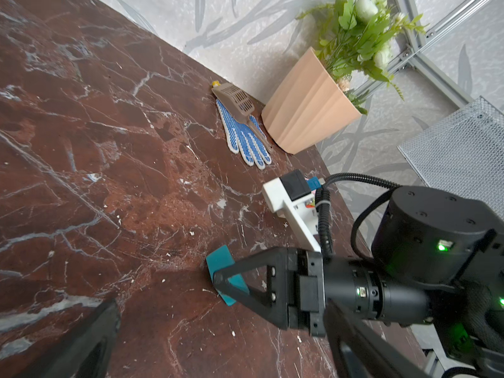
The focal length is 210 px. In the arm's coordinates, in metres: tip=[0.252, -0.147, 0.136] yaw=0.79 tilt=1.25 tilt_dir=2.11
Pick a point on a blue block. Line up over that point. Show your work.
Blue block: pixel (219, 259)
Where the gripper would land: (122, 343)
Gap right in the picture ≈ 0.083 m
Gap up in the picture ≈ 0.080 m
Picture right, in the arm's axes = (cos(yaw), sin(yaw)) = (cos(0.79), sin(0.79)) = (0.704, 0.710)
Picture up, in the arm's axes = (-sin(yaw), cos(yaw)) = (-0.710, 0.704)
Move = gap right * picture right + gap up * picture up = 0.083 * (0.704, 0.710) + 0.080 * (-0.710, 0.704) = (0.002, 0.115) m
New position = tip + move = (0.252, -0.147) + (0.002, 0.115) = (0.254, -0.032) m
Distance to move = sqrt(0.002^2 + 0.115^2) = 0.115 m
Lined up before moving (within 0.02 m)? 0.115 >= 0.02, so no
